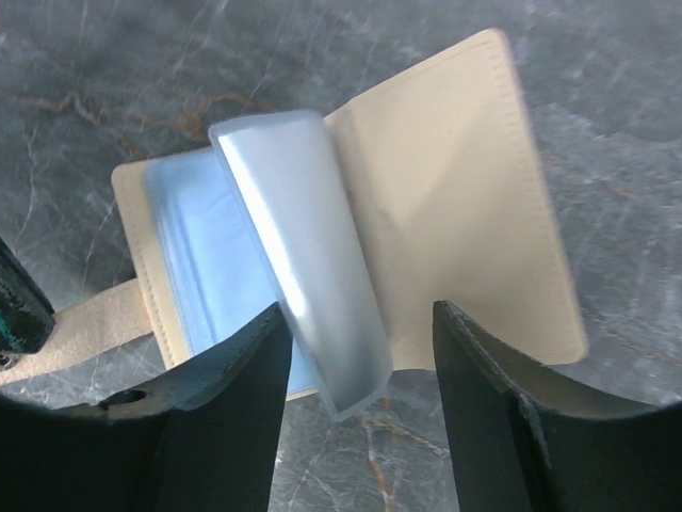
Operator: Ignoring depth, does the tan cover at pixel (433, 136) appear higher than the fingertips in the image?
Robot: yes
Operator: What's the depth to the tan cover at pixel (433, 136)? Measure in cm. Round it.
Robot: 15
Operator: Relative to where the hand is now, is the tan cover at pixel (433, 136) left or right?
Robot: right
